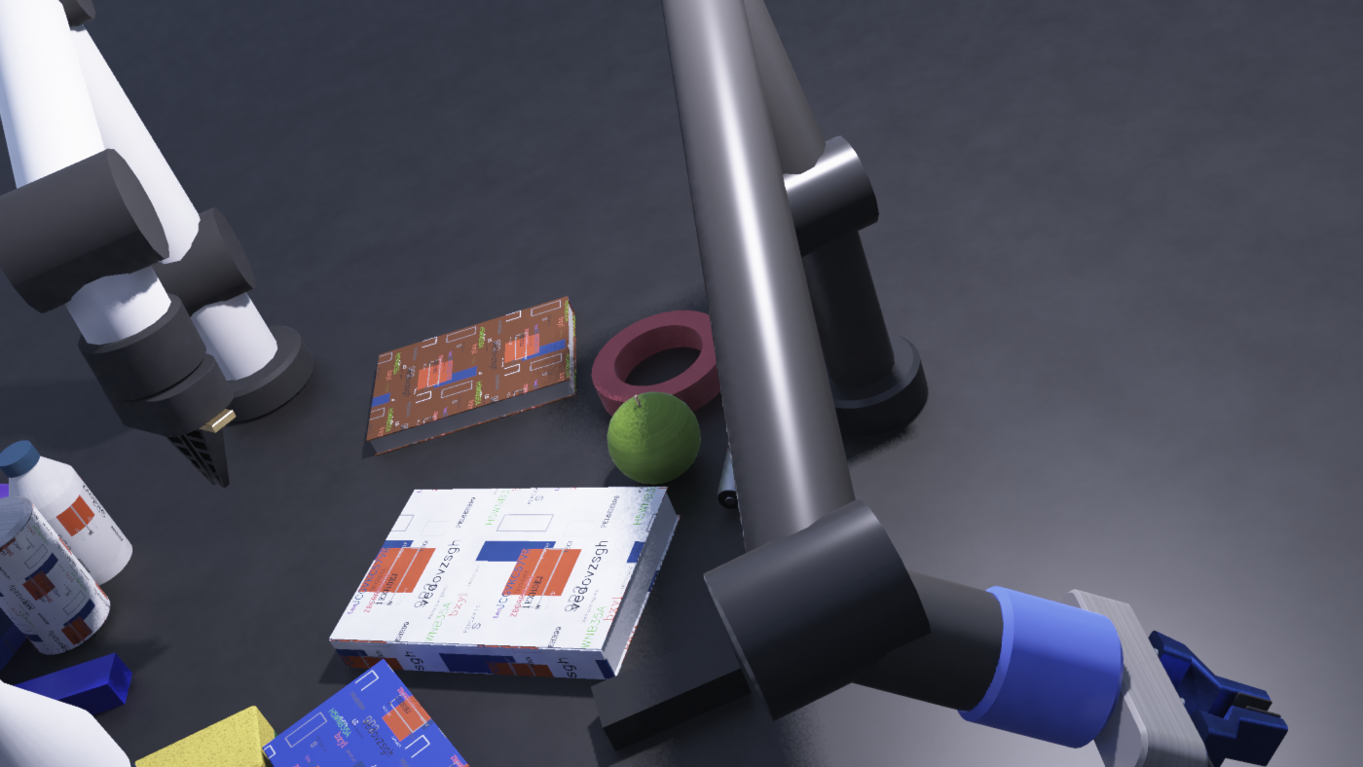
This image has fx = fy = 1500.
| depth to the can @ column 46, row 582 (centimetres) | 116.4 |
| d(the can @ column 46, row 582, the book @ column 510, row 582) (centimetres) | 38.8 |
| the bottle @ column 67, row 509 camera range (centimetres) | 121.9 |
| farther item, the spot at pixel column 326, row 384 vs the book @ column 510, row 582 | spot at pixel column 326, row 384 |
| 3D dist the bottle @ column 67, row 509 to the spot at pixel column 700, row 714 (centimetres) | 58.7 |
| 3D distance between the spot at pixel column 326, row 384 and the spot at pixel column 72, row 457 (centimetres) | 26.5 |
